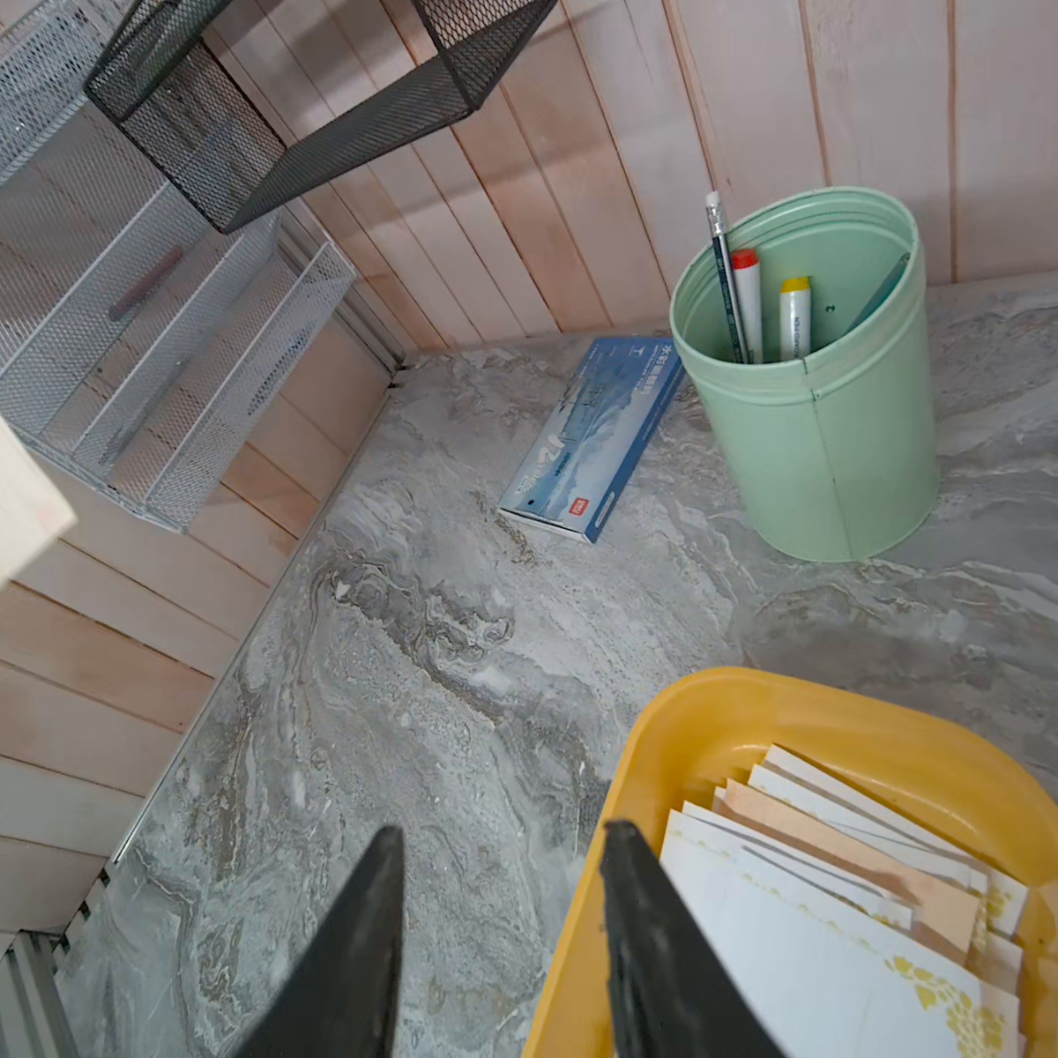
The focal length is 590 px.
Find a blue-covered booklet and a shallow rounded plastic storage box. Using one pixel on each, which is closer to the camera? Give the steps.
Blue-covered booklet: pixel (570, 479), depth ≈ 49.4 cm
Shallow rounded plastic storage box: pixel (723, 714), depth ≈ 30.6 cm
Comparison: 30.6 < 49.4
Answer: shallow rounded plastic storage box
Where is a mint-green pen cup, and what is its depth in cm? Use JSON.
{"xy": [823, 424], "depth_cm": 26.5}
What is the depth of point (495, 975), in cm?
33.8
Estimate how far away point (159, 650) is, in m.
0.64
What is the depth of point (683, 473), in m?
0.45
